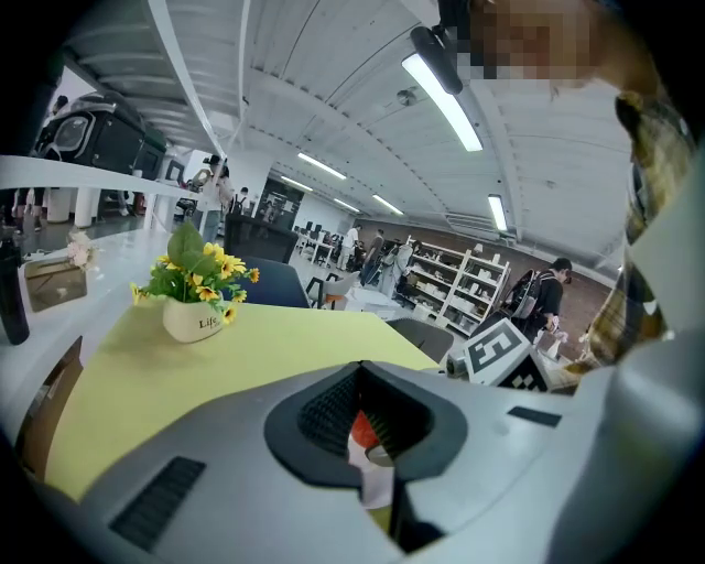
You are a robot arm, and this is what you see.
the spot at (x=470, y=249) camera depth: 3.8 metres
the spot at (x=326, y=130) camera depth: 2.5 metres
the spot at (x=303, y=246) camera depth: 4.8 metres
